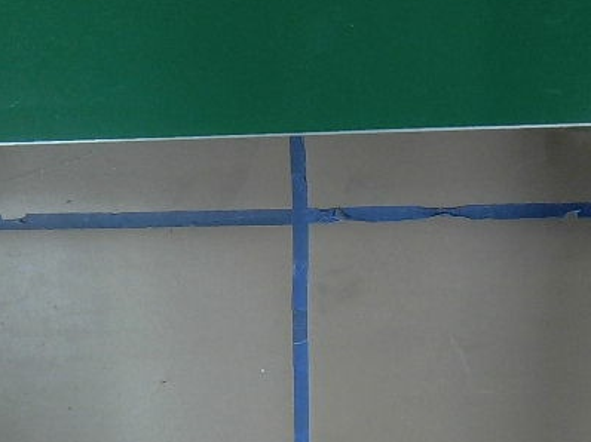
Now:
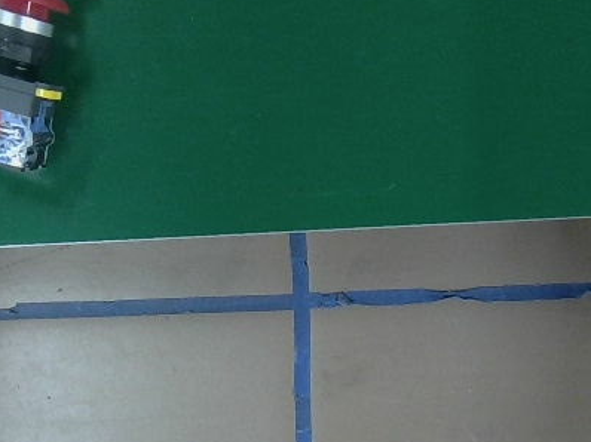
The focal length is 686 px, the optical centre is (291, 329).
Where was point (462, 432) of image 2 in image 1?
[450, 345]
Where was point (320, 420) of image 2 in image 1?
[315, 332]
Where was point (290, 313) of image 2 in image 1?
[289, 228]
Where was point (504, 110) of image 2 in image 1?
[496, 20]
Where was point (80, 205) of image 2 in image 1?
[95, 103]
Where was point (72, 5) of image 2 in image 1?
out of view
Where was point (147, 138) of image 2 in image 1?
[160, 39]
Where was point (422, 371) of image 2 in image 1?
[413, 286]
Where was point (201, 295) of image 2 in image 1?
[204, 208]
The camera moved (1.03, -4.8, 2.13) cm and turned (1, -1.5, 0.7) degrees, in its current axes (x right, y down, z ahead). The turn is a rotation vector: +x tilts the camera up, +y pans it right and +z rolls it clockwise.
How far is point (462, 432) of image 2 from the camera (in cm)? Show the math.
Same point in image 1: (450, 345)
Lens distortion: small
With the camera's turn undone = (450, 345) rotated by (-1, 1.5, -0.7) degrees = (469, 355)
Shift in y = 355 − 432 = -77 px
Pixels from centre = 355 − 329 = 26 px
Depth = (focal length × move down − pixels from centre × move ahead) / shift = (686 × (-4.8) − 26 × 2.13) / (-77) = (-3292.8 − 55.38) / (-77) = -3348.18 / (-77) = 43.5 cm
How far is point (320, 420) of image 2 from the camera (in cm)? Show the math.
Same point in image 1: (315, 332)
Lens distortion: small
With the camera's turn undone = (315, 332) rotated by (-1, 1.5, -0.7) degrees = (333, 344)
Shift in y = 344 − 420 = -76 px
Pixels from centre = 344 − 329 = 15 px
Depth = (focal length × move down − pixels from centre × move ahead) / shift = (686 × (-4.8) − 15 × 2.13) / (-76) = (-3292.8 − 31.95) / (-76) = -3324.75 / (-76) = 43.7 cm
